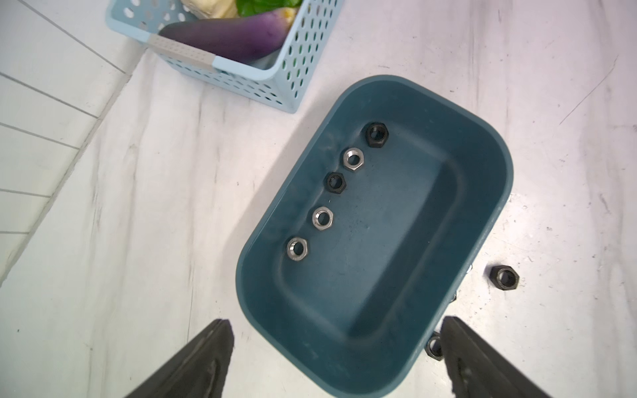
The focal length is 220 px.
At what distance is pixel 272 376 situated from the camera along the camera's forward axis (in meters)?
0.239

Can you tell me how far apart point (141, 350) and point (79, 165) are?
0.245 metres

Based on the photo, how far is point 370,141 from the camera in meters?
0.242

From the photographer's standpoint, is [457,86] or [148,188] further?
[148,188]

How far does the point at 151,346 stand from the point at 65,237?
7.16 inches

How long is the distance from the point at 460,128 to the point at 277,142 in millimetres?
191

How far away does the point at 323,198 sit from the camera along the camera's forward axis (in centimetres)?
25.3

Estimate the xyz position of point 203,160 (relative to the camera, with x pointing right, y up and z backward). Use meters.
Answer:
(-0.154, 0.045, -0.279)

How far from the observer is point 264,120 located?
27.5 centimetres

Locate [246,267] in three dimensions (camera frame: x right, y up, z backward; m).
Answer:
(-0.071, -0.057, -0.197)

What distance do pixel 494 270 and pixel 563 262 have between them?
0.225 feet

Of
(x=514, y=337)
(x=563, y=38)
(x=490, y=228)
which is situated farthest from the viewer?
(x=563, y=38)

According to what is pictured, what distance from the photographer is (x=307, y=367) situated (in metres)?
0.180

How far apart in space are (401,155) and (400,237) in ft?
0.277

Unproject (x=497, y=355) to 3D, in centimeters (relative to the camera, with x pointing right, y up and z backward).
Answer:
(5.3, -4.6, -6.9)

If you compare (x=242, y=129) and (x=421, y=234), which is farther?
(x=242, y=129)

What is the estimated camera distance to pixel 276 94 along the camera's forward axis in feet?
0.754

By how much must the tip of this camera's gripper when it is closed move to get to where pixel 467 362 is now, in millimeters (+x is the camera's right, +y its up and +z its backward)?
(47, -1, 20)

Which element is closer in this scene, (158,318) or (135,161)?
(158,318)

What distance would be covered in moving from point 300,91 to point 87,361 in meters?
0.393

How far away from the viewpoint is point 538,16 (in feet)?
0.829

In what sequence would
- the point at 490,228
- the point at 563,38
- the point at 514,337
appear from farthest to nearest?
the point at 563,38 > the point at 514,337 > the point at 490,228

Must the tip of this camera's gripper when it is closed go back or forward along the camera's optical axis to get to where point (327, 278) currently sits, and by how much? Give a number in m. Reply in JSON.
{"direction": "forward", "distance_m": 0.147}

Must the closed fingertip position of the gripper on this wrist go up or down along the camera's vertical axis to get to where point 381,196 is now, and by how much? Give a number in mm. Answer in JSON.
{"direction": "up", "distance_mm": 53}

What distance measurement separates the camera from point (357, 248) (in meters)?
0.242

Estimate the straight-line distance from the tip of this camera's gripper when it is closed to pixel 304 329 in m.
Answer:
0.160

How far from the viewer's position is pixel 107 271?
0.908ft
